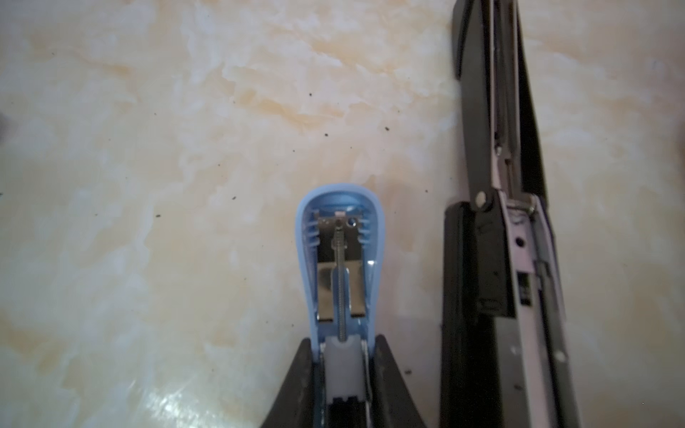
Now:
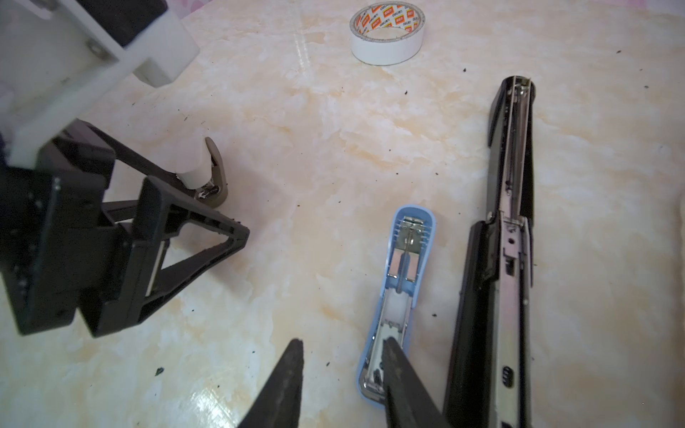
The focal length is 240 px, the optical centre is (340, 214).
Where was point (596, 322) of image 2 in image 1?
[616, 326]
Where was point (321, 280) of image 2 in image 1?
[215, 353]
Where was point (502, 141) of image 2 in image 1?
[485, 68]
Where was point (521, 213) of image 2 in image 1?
[527, 187]
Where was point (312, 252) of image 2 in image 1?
[193, 302]
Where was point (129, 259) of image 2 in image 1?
moved
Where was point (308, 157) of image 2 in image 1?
[168, 120]
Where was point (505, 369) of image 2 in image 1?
out of view
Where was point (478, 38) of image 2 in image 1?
out of view
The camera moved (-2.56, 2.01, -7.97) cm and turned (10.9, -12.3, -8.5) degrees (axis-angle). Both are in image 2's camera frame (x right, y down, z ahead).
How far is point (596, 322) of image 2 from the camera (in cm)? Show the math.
Same point in image 1: (616, 326)
Lens distortion: small
Corrected for the turn = (616, 326) rotated by (-10.9, 12.3, 8.5) degrees = (816, 523)
Shift in x = 816 − 596 = 220 px
Pixels from centre = 816 − 340 = 476 px
Depth = (focal length × move right − pixels from centre × move ahead) / shift = (240 × (-2.56) − 476 × (-7.97)) / 220 = (-614.4 − (-3793.72)) / 220 = 3179.32 / 220 = 14.5 cm
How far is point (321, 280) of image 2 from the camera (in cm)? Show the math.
Same point in image 1: (215, 353)
Lens distortion: small, but non-square pixels can throw off triangulation
Estimated depth ≈ 17.7 cm
